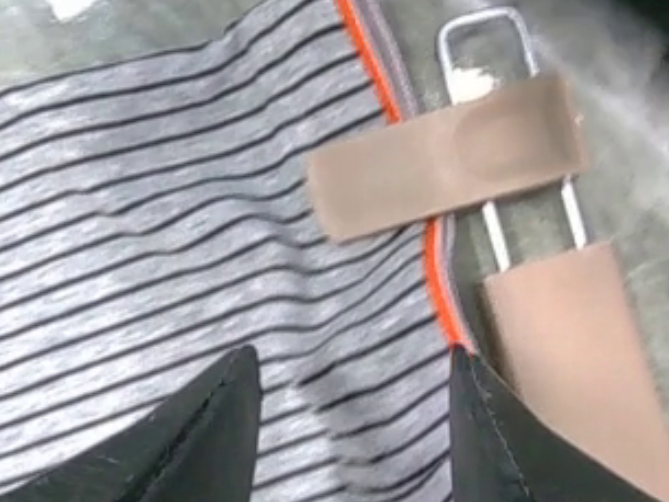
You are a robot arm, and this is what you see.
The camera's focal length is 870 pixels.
> is the point at (626,498) nearer to camera compared to the point at (332,483)
A) No B) Yes
B
> In this picture, how far from the camera is the point at (652,12)?
A) 18.3 cm B) 10.9 cm
A
> Camera-to-point at (444,117) range?
A) 18.2 cm B) 36.8 cm
A
> At what distance from the camera does the point at (178,73) appear?
A) 19.4 cm B) 8.9 cm C) 42.2 cm D) 4.1 cm
A
> Estimate the camera's range to the point at (575,272).
A) 46.2 cm B) 18.2 cm C) 73.6 cm D) 29.0 cm
B
> camera to the point at (262,44) distance pls
A) 9.6 cm B) 19.2 cm
B
> Distance of the point at (575,272) relative to the point at (262,44)?
A) 8.4 cm B) 5.0 cm
A
